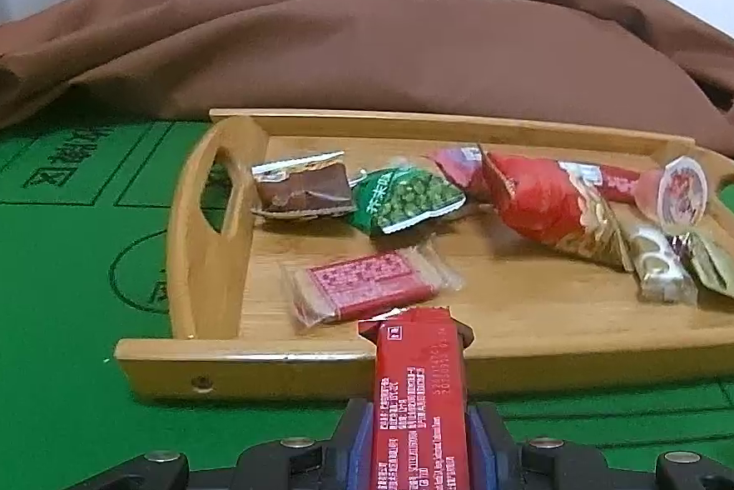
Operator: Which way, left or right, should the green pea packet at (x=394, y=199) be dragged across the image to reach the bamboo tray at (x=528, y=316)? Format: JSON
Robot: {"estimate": "right"}
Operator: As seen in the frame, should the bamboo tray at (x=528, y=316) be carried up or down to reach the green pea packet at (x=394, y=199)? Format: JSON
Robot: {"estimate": "up"}
